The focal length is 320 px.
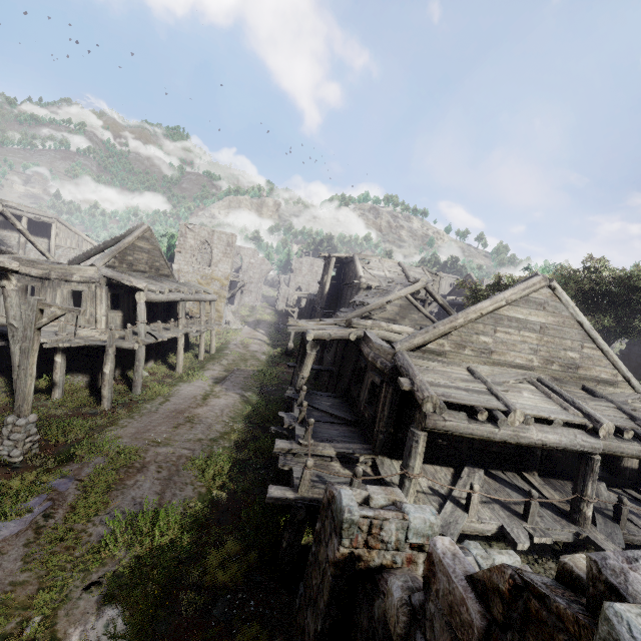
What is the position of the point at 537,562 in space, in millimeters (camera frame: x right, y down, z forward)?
(5412, 6037, 8000)

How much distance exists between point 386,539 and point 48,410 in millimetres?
14459

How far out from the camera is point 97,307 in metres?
15.8

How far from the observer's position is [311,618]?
4750 millimetres

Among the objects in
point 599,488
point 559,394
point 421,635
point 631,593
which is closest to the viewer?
point 631,593

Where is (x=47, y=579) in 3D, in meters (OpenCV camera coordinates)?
(-5.11, 4.85, 6.00)

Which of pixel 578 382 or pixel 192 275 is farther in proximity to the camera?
pixel 192 275

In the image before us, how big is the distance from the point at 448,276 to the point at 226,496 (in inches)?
1945

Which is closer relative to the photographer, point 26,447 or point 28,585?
point 28,585

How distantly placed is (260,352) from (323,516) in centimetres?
2605

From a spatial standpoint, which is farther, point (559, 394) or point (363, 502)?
point (559, 394)

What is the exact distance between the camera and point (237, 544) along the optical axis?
297 inches

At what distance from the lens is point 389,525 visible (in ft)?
14.0

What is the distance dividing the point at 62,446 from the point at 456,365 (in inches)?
509

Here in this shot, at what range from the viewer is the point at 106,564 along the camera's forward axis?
6.50 m

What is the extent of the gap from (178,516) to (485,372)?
9.32 metres

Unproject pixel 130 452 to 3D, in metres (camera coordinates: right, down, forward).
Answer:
(-6.25, 4.34, 10.55)

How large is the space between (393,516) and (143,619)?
16.4 feet

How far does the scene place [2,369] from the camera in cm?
1602

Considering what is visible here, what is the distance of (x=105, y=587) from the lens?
6027 mm

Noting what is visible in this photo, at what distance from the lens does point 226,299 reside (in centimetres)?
3759

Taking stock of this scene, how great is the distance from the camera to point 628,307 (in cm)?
2017

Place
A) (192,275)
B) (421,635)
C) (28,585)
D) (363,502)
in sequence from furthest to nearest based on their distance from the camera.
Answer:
(192,275) → (28,585) → (363,502) → (421,635)
